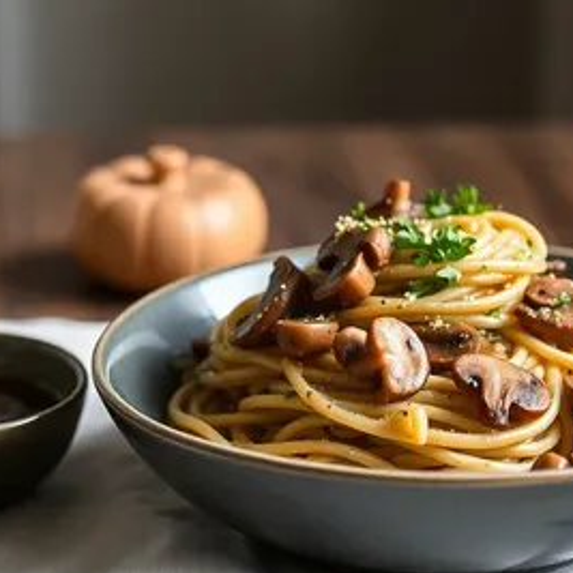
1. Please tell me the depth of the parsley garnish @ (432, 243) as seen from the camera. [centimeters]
Approx. 95.6 cm
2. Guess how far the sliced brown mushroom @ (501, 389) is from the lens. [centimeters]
Approx. 90.2 cm
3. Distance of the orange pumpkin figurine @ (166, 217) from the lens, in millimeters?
Approx. 1210 mm
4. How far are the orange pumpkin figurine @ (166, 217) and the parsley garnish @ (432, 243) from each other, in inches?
Approx. 10.8 in
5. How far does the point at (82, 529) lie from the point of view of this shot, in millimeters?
Approx. 961 mm
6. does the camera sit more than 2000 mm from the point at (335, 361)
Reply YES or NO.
NO
